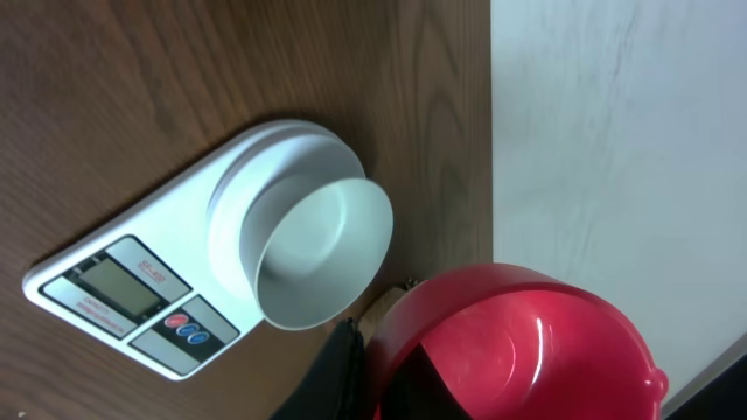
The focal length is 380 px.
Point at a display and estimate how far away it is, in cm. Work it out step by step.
Position in the image: (105, 278)
Opposite edges: (112, 299), (130, 274)
Span in the image = √((130 − 112)² + (299 − 274)²) = 31 px
Physical span ≈ 2.0 cm
Distance = focal length × physical span ÷ span in the image = 380 × 2.0 ÷ 31 = 24.5 cm
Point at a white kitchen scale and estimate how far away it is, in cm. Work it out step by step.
Position in the image: (250, 245)
Opposite edges: (105, 342), (364, 175)
Span in the image = √((364 − 105)² + (342 − 175)²) = 308 px
Physical span ≈ 20.6 cm
Distance = focal length × physical span ÷ span in the image = 380 × 20.6 ÷ 308 = 25.4 cm
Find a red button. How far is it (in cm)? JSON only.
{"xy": [177, 320], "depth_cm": 27.8}
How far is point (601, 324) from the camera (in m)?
0.098
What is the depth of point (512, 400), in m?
0.111
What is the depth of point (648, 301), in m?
0.540
